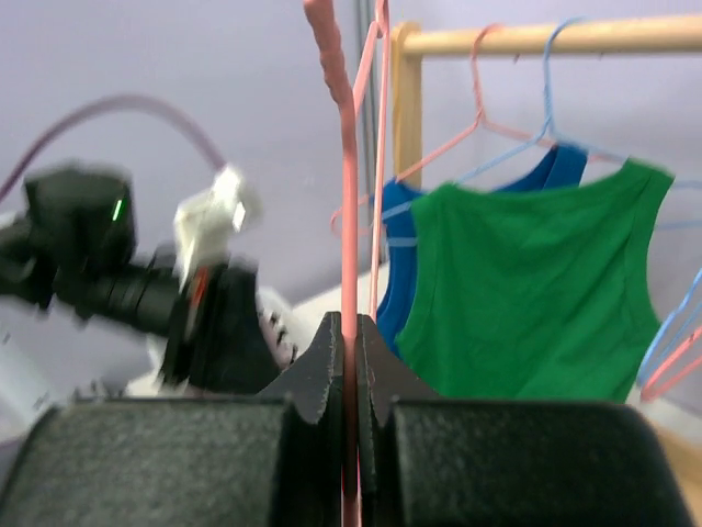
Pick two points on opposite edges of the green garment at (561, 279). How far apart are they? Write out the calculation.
True size ≈ 25.7 cm
Edges: (418, 267), (646, 287)
Size in pixels = √((646 - 418)² + (287 - 267)²) = 229 px
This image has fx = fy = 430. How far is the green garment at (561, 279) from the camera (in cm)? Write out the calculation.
Distance = focal length · true size / size in pixels = 430 · 25.7 / 229 = 48.3 cm
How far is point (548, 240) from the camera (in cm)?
48.4
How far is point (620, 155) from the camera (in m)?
0.64
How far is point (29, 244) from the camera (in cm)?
31.5
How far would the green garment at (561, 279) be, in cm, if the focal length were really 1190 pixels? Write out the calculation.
Distance = focal length · true size / size in pixels = 1190 · 25.7 / 229 = 133.6 cm
